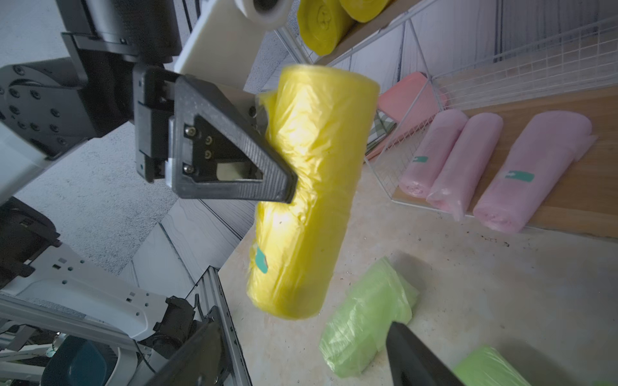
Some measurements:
### To get the tool pointing straight at the roll at (320, 119), which way do I go and by how much in centimetres? Round it. Write numbers in words.
Right by one centimetre / up by eight centimetres.

### How far must the arm move sideways so the gripper is aligned with the small teal label at (516, 174) in centimetres? Round it. Write numbers in words.
Right by twenty-one centimetres.

### What forward advance puts the fingertips level with the small teal label at (516, 174) in centimetres? Round it. Write numbers in words.
Fifteen centimetres.

### How far forward must the end effector still travel before its fingertips come level with the roll at (320, 119) in centimetres? Round it. Write numbers in words.
Four centimetres.

